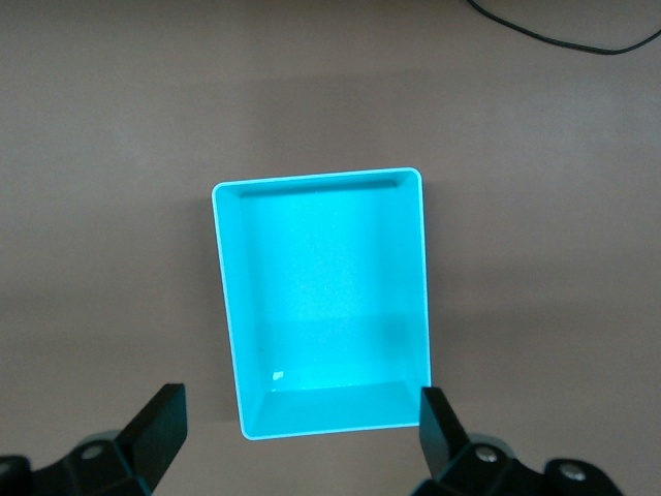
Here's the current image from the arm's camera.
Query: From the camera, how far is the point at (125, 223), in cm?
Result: 55.7 centimetres
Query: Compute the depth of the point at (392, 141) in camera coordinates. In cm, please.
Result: 54.7 centimetres
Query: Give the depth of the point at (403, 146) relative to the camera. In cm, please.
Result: 54.8 centimetres
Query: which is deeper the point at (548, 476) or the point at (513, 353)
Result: the point at (513, 353)
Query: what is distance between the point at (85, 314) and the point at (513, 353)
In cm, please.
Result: 62.9 centimetres
